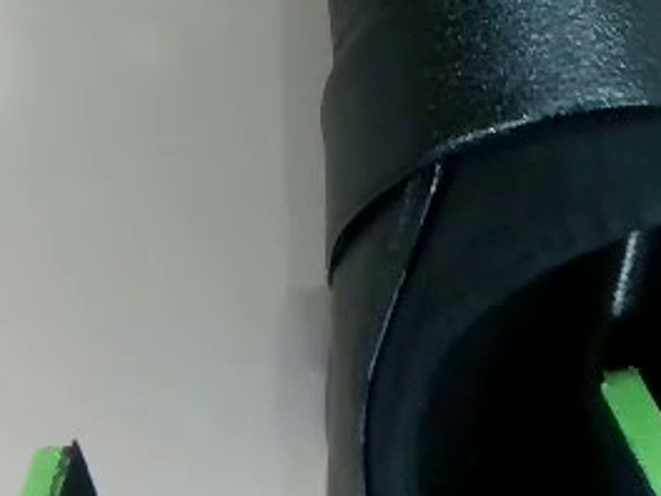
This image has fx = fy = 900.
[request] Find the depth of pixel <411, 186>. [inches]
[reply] Pixel <411, 186> sits about 4.3 inches away.
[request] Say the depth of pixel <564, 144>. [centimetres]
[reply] Estimated at 10.1 centimetres.
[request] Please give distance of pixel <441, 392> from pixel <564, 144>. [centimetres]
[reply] Just about 4.0 centimetres.
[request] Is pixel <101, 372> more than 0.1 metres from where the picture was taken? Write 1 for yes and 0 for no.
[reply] 1
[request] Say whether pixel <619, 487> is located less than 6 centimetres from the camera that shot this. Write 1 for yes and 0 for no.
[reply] 0
